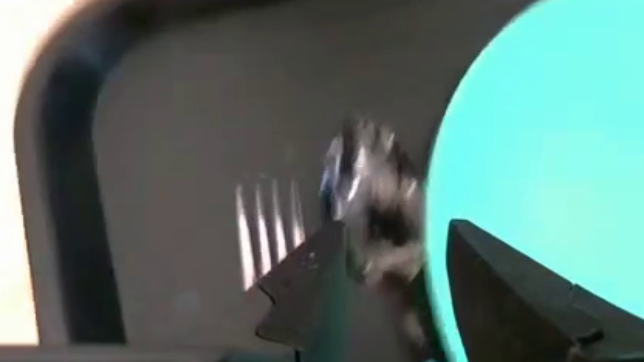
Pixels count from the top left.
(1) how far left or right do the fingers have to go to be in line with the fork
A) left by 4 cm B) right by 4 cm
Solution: A
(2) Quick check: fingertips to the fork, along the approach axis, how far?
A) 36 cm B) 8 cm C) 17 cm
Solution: B
